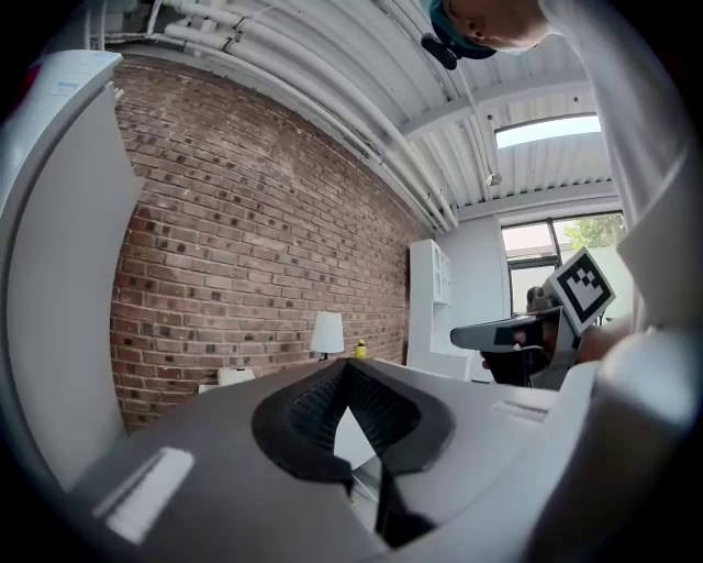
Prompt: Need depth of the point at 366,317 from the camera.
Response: approximately 125.1 centimeters

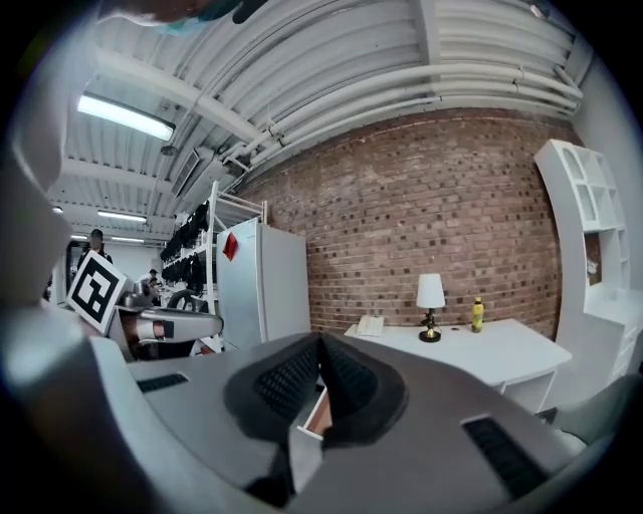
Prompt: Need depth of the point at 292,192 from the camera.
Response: approximately 147.1 centimeters

